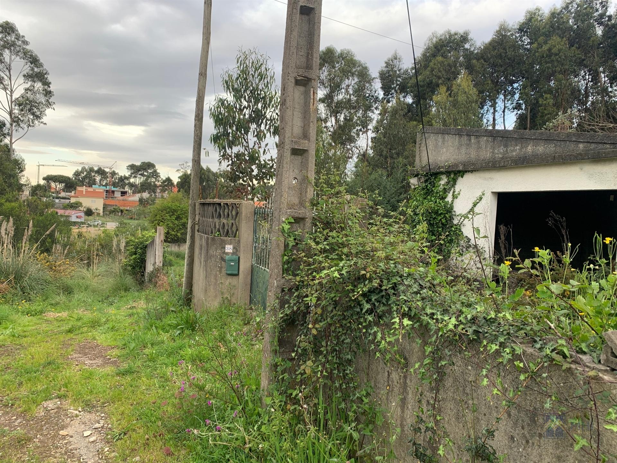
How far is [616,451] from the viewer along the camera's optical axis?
1599 millimetres

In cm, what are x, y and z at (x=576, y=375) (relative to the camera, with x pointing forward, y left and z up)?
(170, -109, -59)

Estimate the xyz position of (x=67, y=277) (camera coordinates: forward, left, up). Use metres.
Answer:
(10.29, 5.94, -1.14)

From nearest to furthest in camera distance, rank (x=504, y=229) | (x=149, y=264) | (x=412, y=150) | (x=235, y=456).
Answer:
1. (x=235, y=456)
2. (x=504, y=229)
3. (x=149, y=264)
4. (x=412, y=150)

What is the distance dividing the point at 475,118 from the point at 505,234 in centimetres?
2045

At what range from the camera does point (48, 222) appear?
14.5 metres

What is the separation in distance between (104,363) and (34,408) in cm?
127

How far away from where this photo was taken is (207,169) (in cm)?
2852

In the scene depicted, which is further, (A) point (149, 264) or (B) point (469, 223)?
(A) point (149, 264)

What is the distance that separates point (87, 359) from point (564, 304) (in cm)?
572

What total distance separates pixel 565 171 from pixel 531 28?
979 inches

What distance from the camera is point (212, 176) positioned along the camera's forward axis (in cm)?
3020

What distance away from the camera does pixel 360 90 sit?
27453 mm

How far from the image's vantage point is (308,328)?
3.06 m

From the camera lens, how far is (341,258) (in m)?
3.03

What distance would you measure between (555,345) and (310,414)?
1.79 m

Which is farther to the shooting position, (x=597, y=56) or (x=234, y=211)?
(x=597, y=56)

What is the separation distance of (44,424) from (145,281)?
7.47 meters

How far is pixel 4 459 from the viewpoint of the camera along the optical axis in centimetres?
330

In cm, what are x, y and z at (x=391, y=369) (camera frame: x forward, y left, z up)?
(267, -53, -88)

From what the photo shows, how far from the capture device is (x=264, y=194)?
30.7 ft

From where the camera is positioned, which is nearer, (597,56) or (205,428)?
(205,428)

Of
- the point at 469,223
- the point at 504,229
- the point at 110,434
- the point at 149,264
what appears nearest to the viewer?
the point at 110,434
